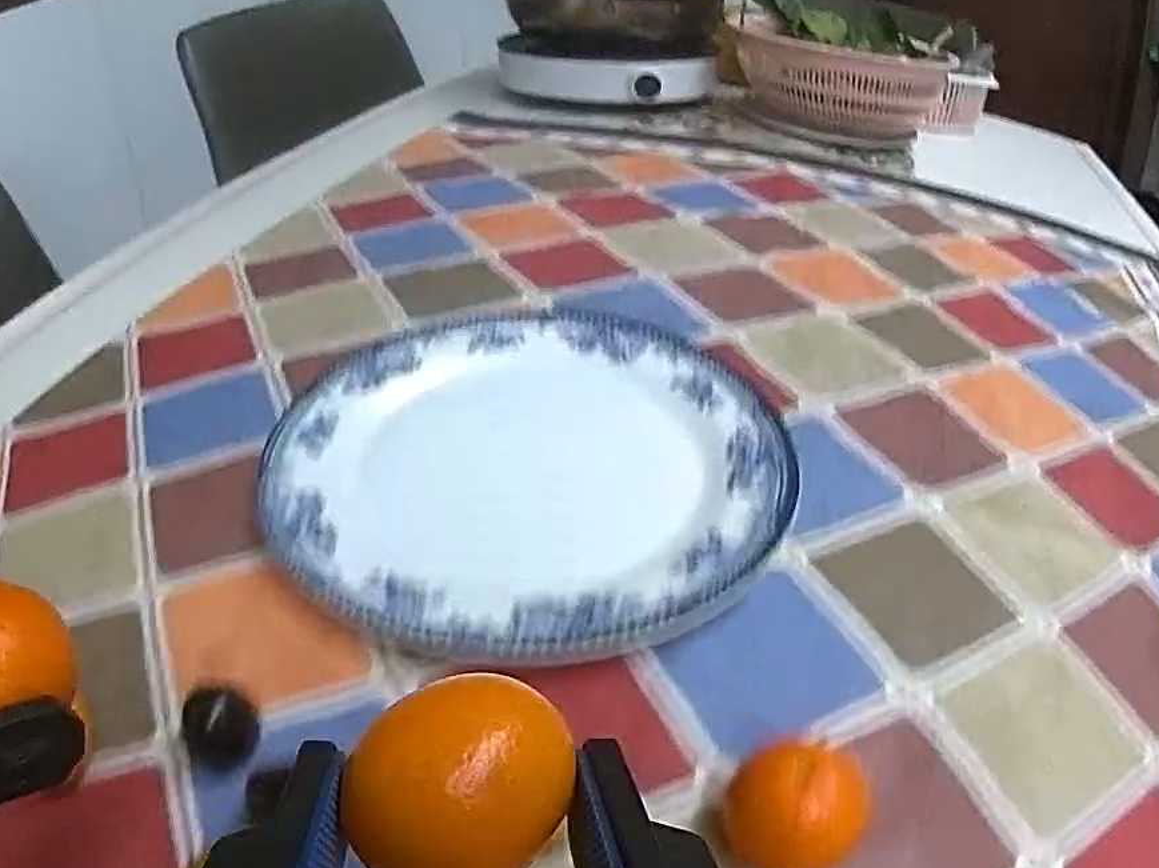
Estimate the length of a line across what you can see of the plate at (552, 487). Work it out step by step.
Physical size ≈ 21.2 cm
Edges: (256, 510), (797, 468)
Size in pixels = √((797 − 256)² + (510 − 468)²) = 543 px
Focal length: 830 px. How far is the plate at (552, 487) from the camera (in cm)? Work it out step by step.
Depth = focal length × physical size ÷ size in pixels = 830 × 21.2 ÷ 543 = 32.4 cm
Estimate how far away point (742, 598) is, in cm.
27.7
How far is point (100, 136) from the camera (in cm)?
102.9
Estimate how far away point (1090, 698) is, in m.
0.227
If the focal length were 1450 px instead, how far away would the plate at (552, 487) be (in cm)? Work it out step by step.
Depth = focal length × physical size ÷ size in pixels = 1450 × 21.2 ÷ 543 = 56.6 cm
